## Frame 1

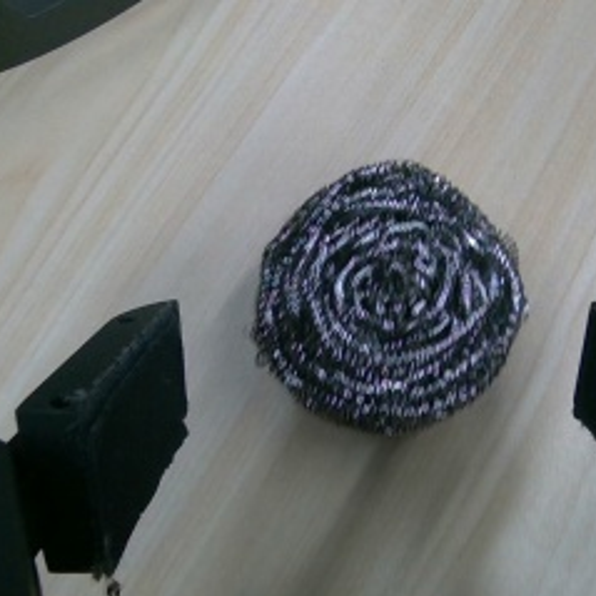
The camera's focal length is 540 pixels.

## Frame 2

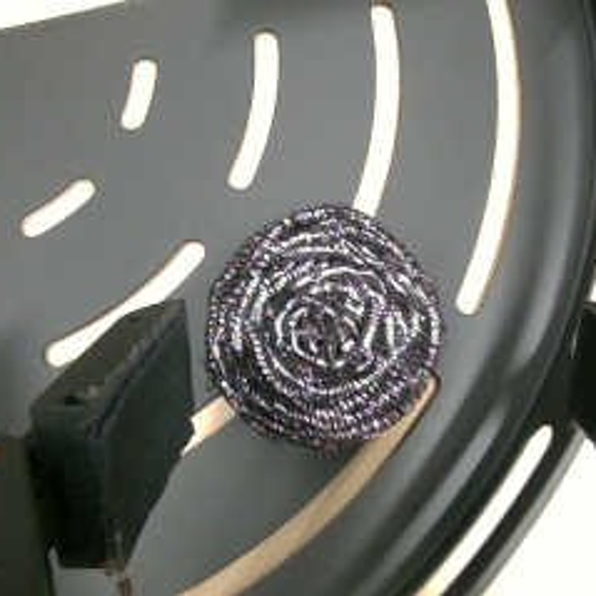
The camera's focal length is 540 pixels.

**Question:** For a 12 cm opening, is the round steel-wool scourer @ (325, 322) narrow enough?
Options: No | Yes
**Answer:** Yes

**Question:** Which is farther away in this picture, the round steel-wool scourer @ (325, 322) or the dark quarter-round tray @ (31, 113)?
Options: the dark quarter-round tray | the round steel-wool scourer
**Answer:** the dark quarter-round tray

